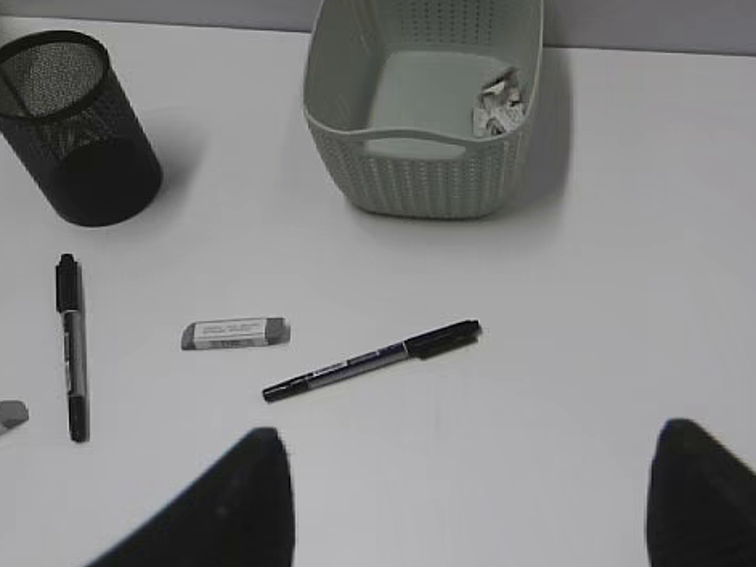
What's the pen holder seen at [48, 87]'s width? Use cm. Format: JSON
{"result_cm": 7.7}

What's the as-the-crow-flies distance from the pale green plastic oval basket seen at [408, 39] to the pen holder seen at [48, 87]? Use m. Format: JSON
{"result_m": 0.264}

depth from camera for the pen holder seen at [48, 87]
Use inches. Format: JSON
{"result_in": 20.4}

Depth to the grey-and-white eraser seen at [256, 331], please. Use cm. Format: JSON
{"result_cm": 49.0}

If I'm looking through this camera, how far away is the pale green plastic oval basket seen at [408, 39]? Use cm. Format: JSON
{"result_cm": 63.8}

